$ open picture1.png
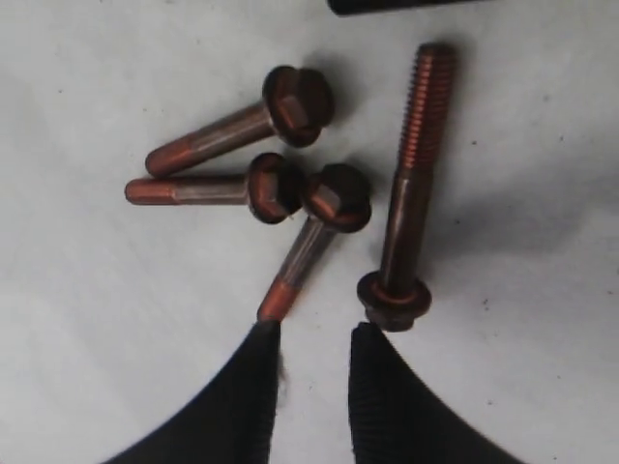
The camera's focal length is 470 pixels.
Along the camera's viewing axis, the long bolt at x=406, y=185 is 11.6 centimetres out.
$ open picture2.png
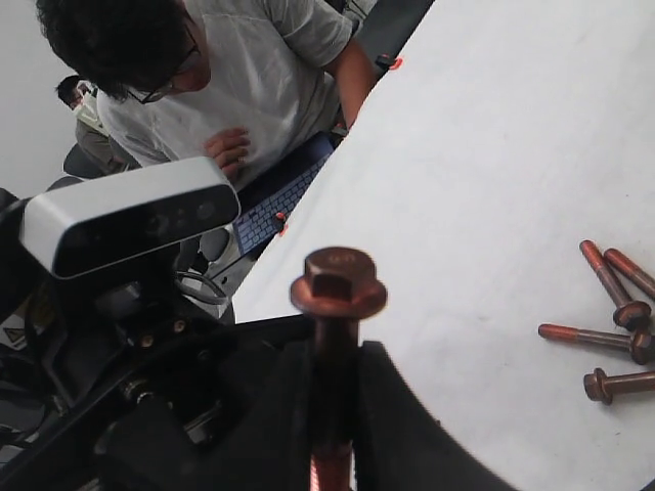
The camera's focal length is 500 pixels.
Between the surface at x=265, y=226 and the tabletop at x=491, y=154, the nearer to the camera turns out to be the tabletop at x=491, y=154.
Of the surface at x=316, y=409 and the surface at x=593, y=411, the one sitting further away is the surface at x=593, y=411.
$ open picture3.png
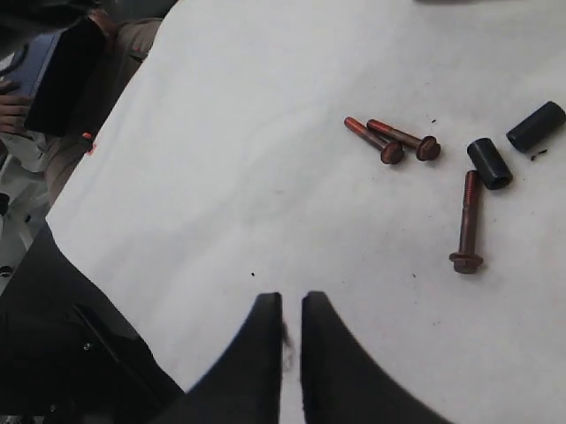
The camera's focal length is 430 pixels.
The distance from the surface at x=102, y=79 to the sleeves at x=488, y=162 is 104.9 centimetres.
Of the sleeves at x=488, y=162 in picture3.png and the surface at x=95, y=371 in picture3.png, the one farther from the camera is the surface at x=95, y=371 in picture3.png.
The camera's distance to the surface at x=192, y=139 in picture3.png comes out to 54.4 centimetres.
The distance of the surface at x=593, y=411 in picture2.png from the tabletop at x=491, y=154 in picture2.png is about 25.4 centimetres.
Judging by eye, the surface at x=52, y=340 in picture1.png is 27.7 centimetres from the camera.
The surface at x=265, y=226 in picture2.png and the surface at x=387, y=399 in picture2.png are 104.5 centimetres apart.
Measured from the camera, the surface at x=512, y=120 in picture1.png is 10.7 centimetres away.
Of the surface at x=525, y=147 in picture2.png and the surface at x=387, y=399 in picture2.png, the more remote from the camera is the surface at x=525, y=147 in picture2.png.
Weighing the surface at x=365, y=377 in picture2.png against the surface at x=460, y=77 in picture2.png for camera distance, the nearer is the surface at x=365, y=377 in picture2.png.
